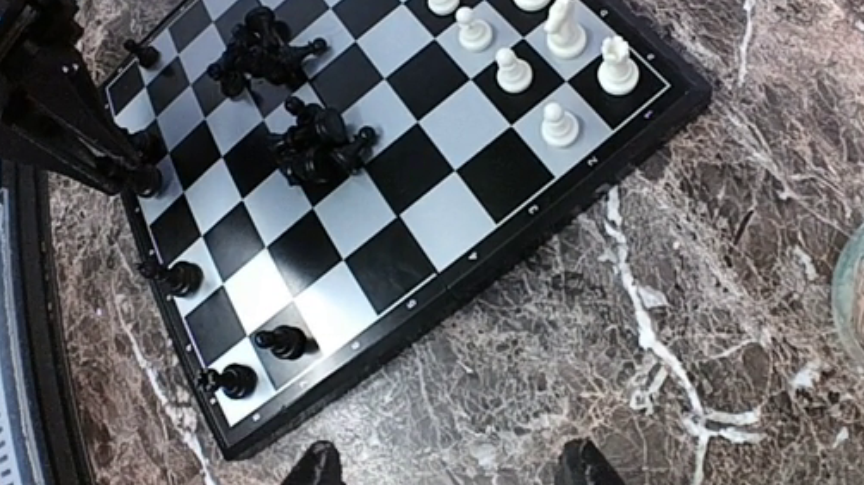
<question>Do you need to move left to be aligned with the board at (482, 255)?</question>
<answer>nope</answer>
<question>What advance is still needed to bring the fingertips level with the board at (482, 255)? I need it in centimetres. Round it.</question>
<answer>14</answer>
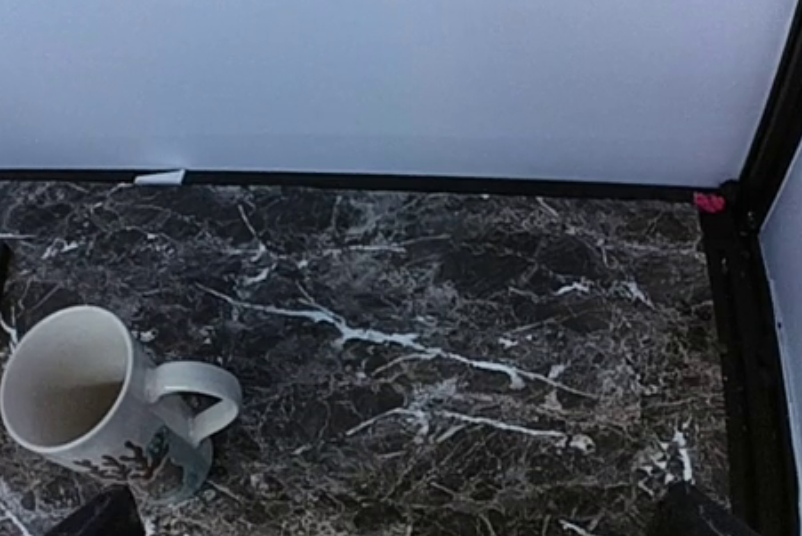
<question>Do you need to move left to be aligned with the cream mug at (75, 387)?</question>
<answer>yep</answer>
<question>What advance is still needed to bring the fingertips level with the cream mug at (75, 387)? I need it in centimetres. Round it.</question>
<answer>20</answer>
